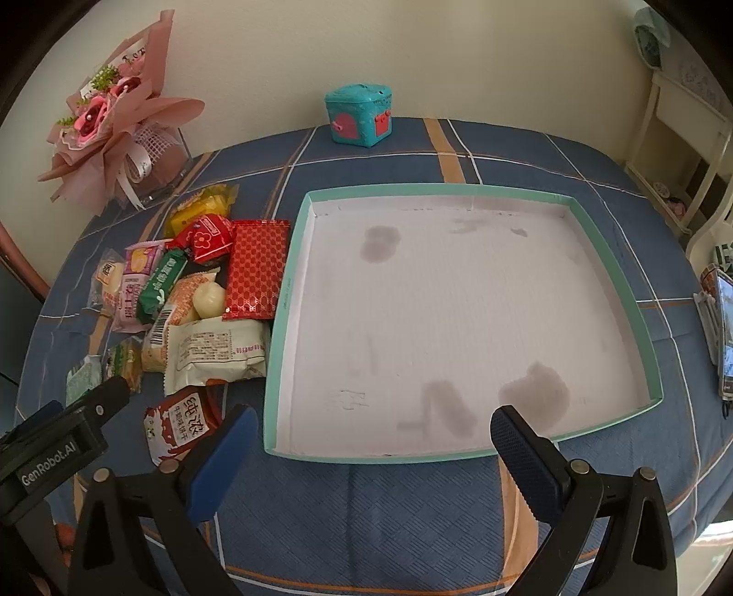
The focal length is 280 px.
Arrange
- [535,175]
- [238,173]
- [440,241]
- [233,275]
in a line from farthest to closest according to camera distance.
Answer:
[238,173]
[535,175]
[440,241]
[233,275]

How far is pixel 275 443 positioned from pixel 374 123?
396mm

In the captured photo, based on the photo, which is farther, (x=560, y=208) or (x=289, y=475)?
(x=560, y=208)

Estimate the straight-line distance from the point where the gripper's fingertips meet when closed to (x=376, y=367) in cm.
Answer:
6.1

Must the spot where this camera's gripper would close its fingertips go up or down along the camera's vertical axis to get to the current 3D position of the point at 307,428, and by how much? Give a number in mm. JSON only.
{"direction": "down", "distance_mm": 34}

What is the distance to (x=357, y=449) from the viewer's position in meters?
0.164

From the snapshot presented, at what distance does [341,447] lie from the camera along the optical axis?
16.5 cm

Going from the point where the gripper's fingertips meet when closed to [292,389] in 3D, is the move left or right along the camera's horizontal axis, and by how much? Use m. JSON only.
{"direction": "left", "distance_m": 0.055}

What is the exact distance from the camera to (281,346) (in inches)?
7.13

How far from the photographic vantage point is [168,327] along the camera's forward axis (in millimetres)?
183

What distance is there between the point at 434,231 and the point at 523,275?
9.2 cm

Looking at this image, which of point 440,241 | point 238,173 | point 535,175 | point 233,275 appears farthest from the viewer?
point 238,173

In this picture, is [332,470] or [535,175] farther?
[535,175]

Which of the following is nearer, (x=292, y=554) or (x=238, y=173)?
(x=292, y=554)

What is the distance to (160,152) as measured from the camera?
271 mm

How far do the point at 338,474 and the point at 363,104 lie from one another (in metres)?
0.404

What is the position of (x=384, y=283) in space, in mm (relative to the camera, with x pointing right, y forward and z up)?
(10, 223, 30)

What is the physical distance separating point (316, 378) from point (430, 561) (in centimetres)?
14.6

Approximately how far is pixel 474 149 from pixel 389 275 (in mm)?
272

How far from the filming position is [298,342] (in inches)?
7.98

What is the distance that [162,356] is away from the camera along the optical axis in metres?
0.173

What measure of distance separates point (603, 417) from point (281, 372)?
24.2 centimetres

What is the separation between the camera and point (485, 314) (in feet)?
0.667

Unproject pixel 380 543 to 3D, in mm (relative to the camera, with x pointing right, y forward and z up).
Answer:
(5, 131, -133)

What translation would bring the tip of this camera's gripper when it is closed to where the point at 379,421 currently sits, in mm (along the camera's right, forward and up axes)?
(4, 43, -27)

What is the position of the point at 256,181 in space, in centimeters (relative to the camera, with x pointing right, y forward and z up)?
(-15.6, 32.5, 18.9)

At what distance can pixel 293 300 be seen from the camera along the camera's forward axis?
0.212 m
